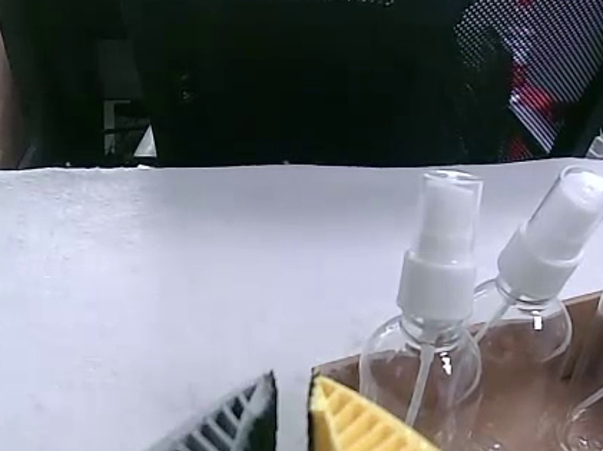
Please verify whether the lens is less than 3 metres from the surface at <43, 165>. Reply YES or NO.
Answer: YES
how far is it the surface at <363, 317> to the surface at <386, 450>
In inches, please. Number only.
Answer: 10.9
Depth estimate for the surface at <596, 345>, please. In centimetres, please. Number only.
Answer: 28.2
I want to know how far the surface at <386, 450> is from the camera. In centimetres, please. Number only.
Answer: 9.9
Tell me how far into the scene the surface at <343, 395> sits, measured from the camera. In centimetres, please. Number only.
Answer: 11.3
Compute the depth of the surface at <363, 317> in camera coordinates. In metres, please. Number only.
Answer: 0.375
